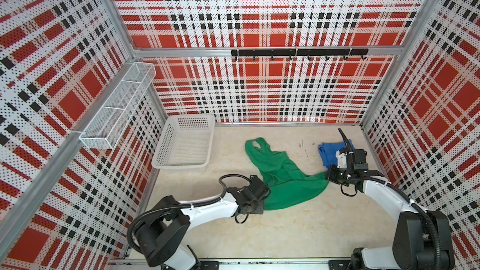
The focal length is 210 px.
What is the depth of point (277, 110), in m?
1.237
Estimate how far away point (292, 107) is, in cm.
122.9
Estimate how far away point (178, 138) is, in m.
1.161
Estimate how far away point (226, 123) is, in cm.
129.6
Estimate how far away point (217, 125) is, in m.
1.285
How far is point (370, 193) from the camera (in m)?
0.601
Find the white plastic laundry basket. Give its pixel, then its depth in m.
(185, 141), 1.152 m
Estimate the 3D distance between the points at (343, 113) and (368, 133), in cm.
20.1
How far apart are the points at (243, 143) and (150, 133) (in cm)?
49.6
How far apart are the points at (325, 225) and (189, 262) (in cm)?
54.8
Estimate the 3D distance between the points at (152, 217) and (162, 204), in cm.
3.4
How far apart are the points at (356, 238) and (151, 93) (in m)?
1.162
